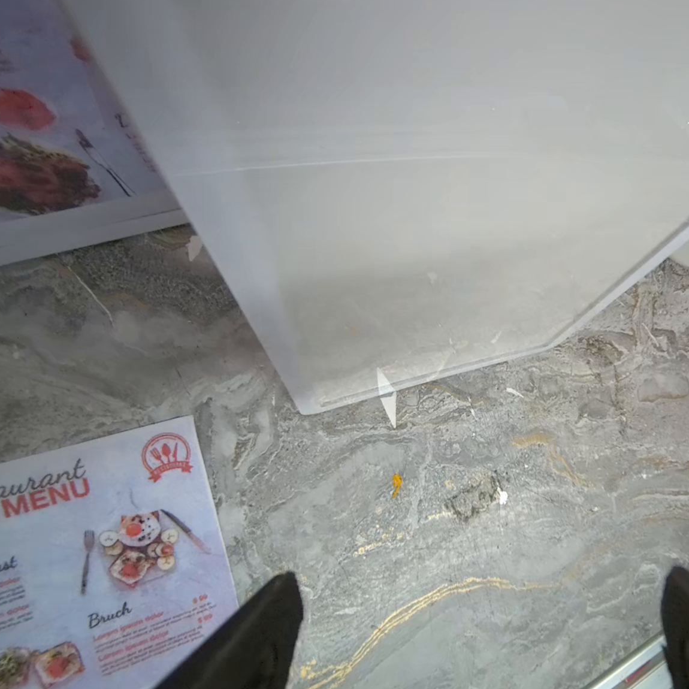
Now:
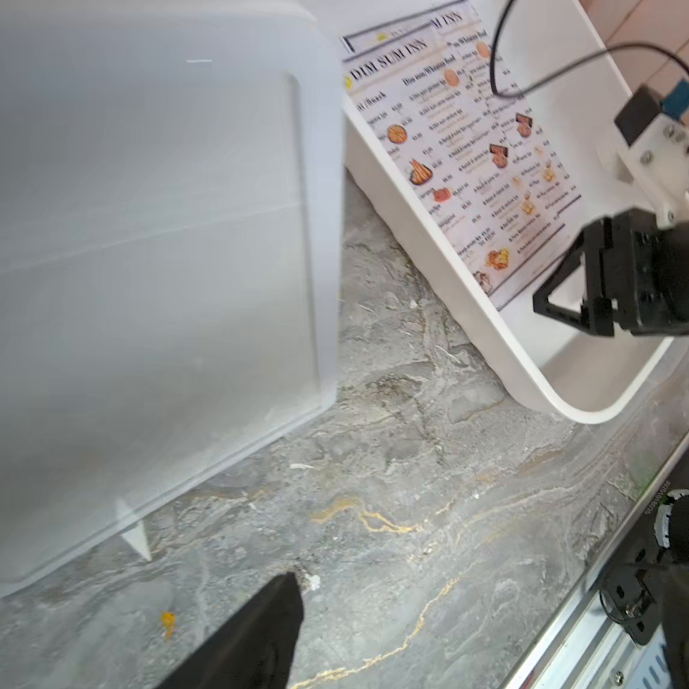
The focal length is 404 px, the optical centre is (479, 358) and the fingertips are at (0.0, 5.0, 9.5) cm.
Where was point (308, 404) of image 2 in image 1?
[530, 340]
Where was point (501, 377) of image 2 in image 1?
out of view
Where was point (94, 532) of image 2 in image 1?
[362, 391]
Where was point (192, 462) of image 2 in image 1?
[434, 358]
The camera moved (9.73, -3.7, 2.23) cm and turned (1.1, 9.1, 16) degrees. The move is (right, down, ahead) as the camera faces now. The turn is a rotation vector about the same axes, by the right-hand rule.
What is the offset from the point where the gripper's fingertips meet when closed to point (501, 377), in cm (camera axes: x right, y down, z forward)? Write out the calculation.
In image 1: out of view, so can't triangulate
Estimated depth ~ 31.5 cm
Right of the camera = (x - centre x) * depth / focal length = (501 - 479) * 31.5 / 404 = 1.7 cm
Down from the camera = (y - centre y) * depth / focal length = (377 - 358) * 31.5 / 404 = 1.5 cm
Offset = (right, down, depth) - fingertips = (1.7, 1.5, 31.5) - (0.0, 5.0, 9.5) = (1.7, -3.5, 22.0) cm
Is that point where the fingertips would close? no
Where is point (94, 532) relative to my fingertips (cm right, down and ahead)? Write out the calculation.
In image 1: (362, 391)
Lens distortion: small
Corrected for the turn = (362, 391) rotated by (-1.1, -9.1, -16) degrees = (305, 443)
Disparity in x = 305 - 94 = 211 px
Pixels from centre = 305 - 479 = -174 px
Depth = (focal length * move right - pixels from centre * move ahead) / disparity = (404 * 9.73 - (-174) * 2.23) / 211 = (3930.92 - (-388.02)) / 211 = 4318.94 / 211 = 20.5 cm
Right of the camera ~ -19.6 cm
Down from the camera ~ 8.3 cm
Offset = (right, down, depth) - fingertips = (-19.6, 8.3, 20.5) - (0.0, 5.0, 9.5) = (-19.6, 3.3, 11.0) cm
Is that point where the fingertips would close? no
